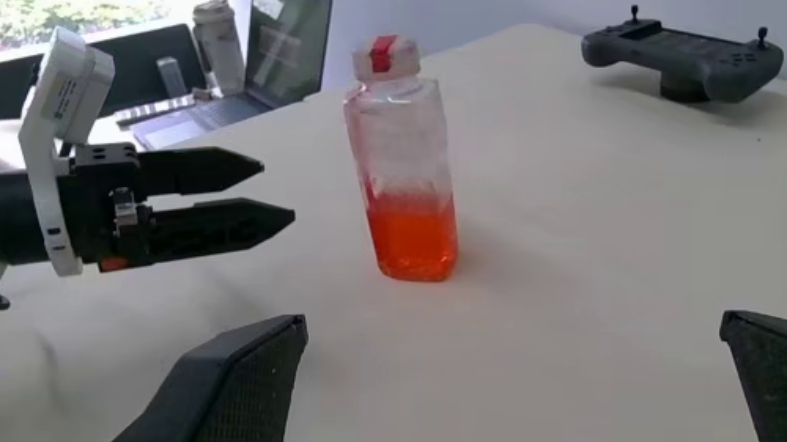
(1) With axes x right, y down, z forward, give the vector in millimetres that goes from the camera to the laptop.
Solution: [-291, -470, 1112]
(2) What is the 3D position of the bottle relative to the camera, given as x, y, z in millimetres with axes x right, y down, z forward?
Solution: [-35, -94, 375]
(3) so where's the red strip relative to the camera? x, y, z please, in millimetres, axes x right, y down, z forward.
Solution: [-41, -135, 363]
